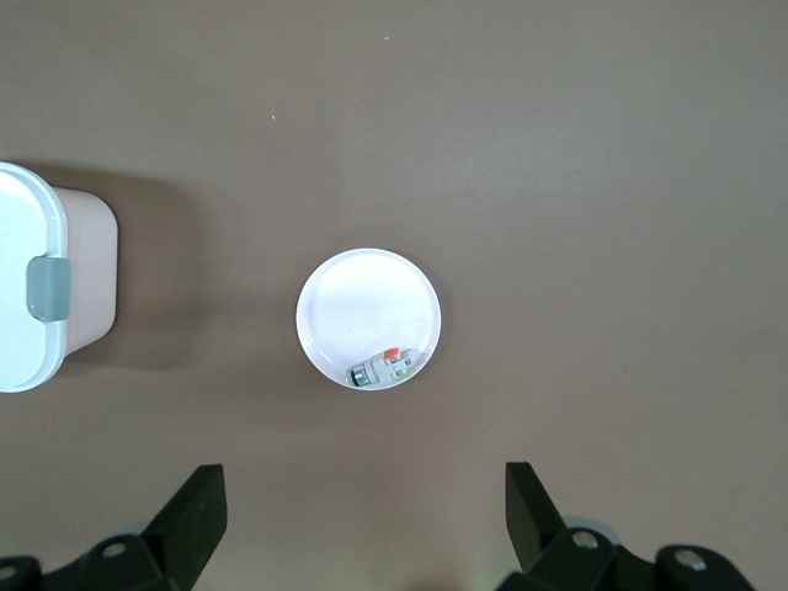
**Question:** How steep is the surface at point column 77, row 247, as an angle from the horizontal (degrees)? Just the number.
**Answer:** 73

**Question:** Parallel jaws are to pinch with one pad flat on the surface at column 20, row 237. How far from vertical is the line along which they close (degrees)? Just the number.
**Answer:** 1

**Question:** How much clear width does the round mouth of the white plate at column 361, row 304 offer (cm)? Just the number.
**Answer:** 17

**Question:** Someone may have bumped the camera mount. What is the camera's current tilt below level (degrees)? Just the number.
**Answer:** 81

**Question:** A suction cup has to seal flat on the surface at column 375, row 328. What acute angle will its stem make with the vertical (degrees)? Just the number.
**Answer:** 2

